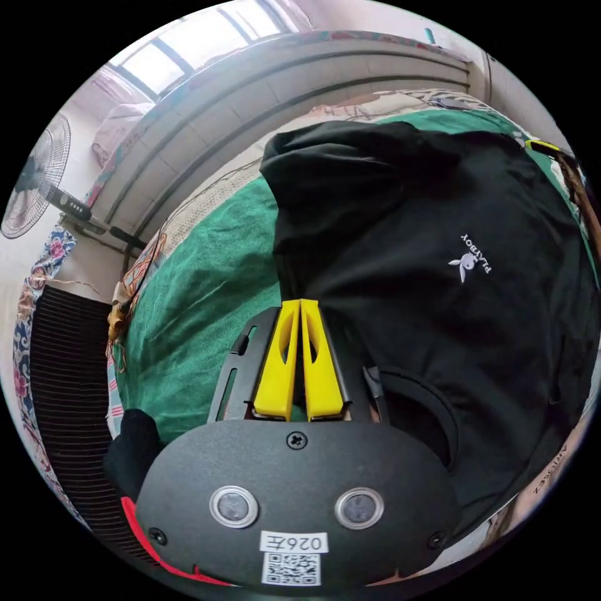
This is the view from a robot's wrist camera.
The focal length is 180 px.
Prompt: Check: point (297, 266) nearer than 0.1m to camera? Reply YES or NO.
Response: NO

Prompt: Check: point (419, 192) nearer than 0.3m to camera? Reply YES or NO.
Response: YES

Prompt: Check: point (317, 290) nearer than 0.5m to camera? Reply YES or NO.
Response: YES

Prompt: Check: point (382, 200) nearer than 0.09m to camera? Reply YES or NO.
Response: NO

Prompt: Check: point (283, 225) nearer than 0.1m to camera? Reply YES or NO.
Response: NO

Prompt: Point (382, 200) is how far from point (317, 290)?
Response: 143mm

